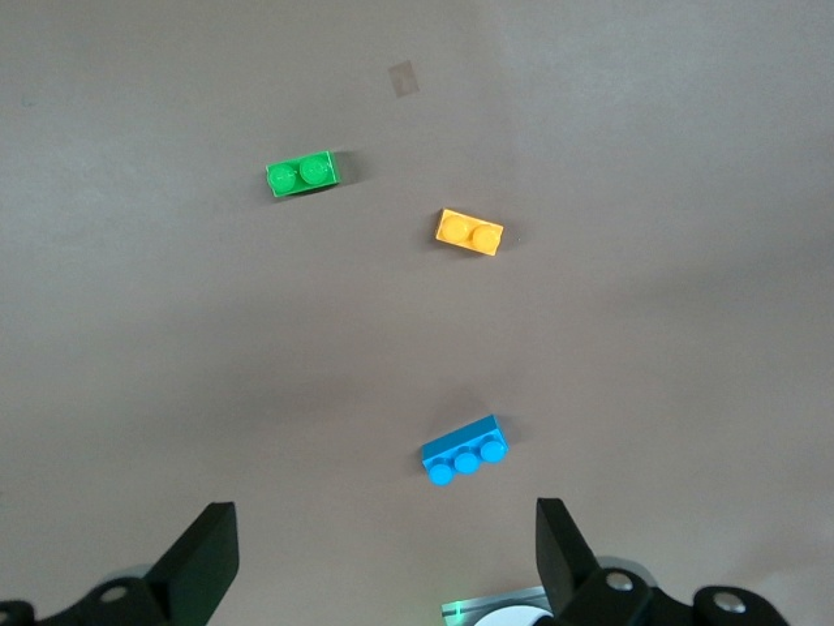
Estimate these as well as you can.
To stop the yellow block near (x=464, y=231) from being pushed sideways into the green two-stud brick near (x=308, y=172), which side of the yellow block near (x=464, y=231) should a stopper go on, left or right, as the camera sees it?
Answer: Left
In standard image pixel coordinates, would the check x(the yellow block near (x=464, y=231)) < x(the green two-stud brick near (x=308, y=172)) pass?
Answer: No
